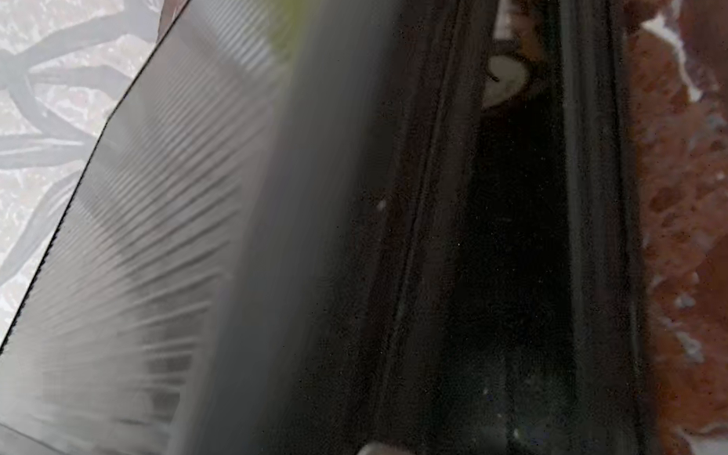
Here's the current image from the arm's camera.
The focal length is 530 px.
Is it the spot at <443, 41> or the spot at <632, 51> that's closer to the camera? Answer in a sentence. In this photo, of the spot at <443, 41> and the spot at <632, 51>, the one closer to the camera is the spot at <443, 41>.
Is it the spot at <634, 27> or the spot at <349, 392> that's closer to the camera? Answer in a sentence. In this photo, of the spot at <634, 27> and the spot at <349, 392>, the one closer to the camera is the spot at <349, 392>.
Is it the spot at <670, 0> or the spot at <59, 197> that's closer to the camera? Answer in a sentence. In this photo, of the spot at <670, 0> and the spot at <59, 197>, the one closer to the camera is the spot at <670, 0>.
So how far is the spot at <670, 0> from the spot at <349, 392>? Answer in a sentence. The straight-line distance between the spot at <670, 0> and the spot at <349, 392> is 13.3 cm.
For this image, determine the depth of the spot at <86, 121>. Answer in a sentence. The range from the camera to the spot at <86, 121> is 58.3 cm.
I'm wondering how far the spot at <634, 27> is from the spot at <632, 51>. Answer in a sentence. As the crow flies, the spot at <632, 51> to the spot at <634, 27> is 0.6 cm.
